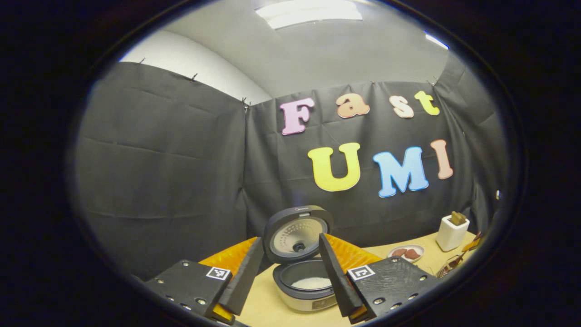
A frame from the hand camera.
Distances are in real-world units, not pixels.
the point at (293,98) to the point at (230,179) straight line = 95 cm.
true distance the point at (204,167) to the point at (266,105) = 87 cm.
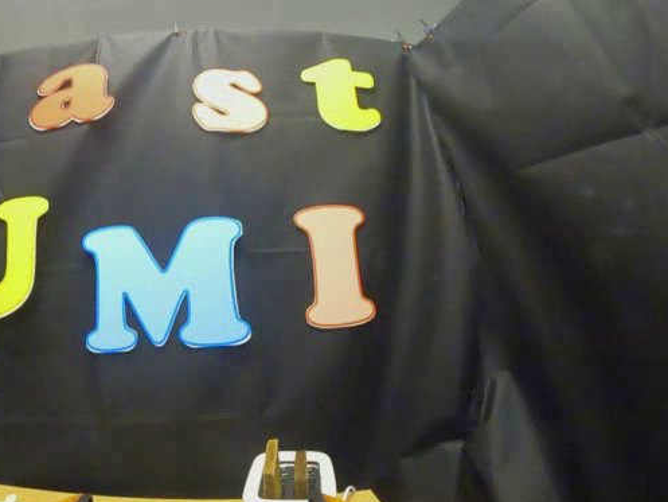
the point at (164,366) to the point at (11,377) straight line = 37 cm.
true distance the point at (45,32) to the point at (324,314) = 301 cm.
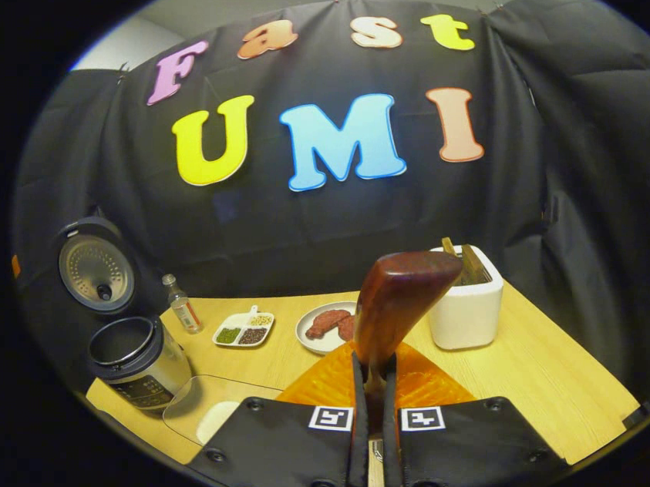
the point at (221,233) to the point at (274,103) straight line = 53 cm.
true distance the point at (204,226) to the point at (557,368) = 106 cm.
